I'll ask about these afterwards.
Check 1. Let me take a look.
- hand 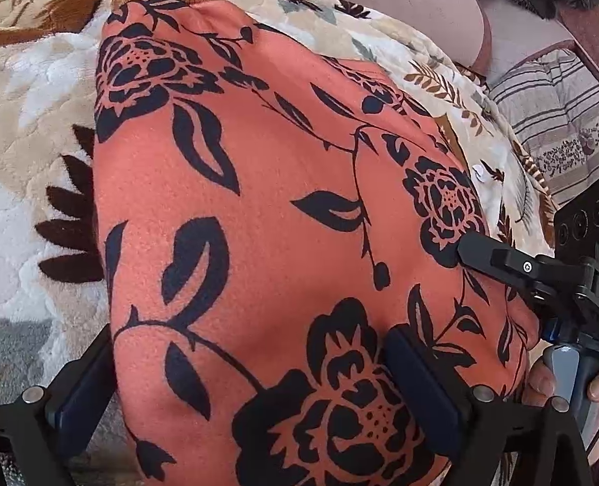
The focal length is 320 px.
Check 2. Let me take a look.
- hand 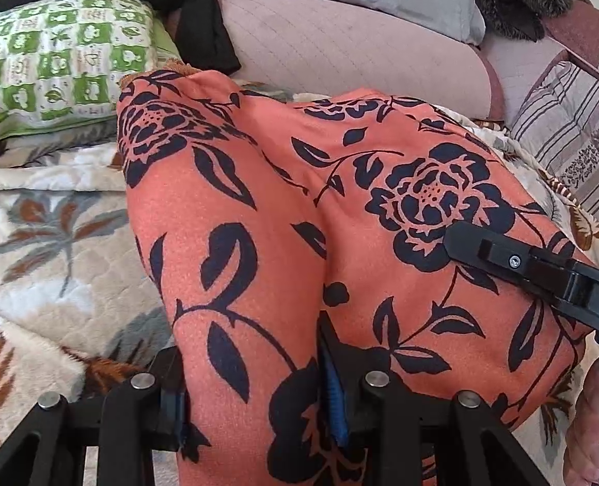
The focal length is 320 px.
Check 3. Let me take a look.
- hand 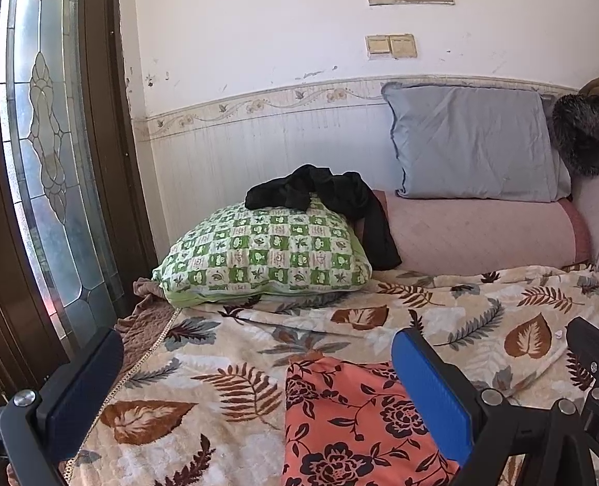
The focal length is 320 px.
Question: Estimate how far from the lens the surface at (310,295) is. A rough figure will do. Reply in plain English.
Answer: It's about 779 mm away.

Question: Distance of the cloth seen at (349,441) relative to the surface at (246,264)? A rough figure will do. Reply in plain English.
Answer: That's roughly 469 mm.

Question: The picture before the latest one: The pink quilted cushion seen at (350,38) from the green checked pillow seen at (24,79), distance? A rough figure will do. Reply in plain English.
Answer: Straight line: 519 mm.

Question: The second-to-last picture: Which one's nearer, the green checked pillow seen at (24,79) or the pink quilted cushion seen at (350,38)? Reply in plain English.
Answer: The green checked pillow.

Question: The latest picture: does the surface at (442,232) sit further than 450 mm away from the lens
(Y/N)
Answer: Y

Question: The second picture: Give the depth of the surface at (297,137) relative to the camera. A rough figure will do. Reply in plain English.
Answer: Roughly 201 mm from the viewpoint.

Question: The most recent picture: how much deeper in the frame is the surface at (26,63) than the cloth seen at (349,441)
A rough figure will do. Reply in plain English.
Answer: Approximately 245 mm.

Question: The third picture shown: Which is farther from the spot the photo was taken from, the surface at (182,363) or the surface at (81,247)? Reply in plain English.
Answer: The surface at (81,247) sits farther back.

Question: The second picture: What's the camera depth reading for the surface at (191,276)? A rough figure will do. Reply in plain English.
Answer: Maybe 89 mm.

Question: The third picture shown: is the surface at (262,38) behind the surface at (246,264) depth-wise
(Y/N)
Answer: Y

